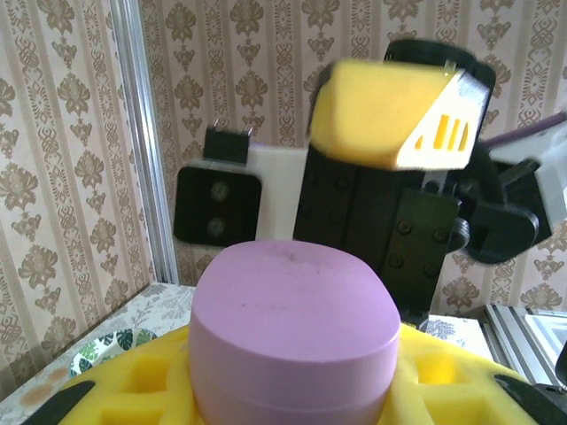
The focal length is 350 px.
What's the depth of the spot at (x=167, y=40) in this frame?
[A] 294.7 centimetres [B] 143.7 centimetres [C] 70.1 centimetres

C

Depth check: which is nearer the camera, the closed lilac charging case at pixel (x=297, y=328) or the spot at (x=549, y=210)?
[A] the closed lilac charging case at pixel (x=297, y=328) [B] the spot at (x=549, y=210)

A

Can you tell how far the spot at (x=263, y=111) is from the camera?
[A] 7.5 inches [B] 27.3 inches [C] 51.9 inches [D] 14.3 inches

B

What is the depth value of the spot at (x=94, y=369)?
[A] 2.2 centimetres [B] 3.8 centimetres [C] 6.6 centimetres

C

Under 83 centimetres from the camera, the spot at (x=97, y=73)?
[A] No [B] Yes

B

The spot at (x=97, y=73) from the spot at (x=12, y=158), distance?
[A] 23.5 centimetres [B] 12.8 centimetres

A

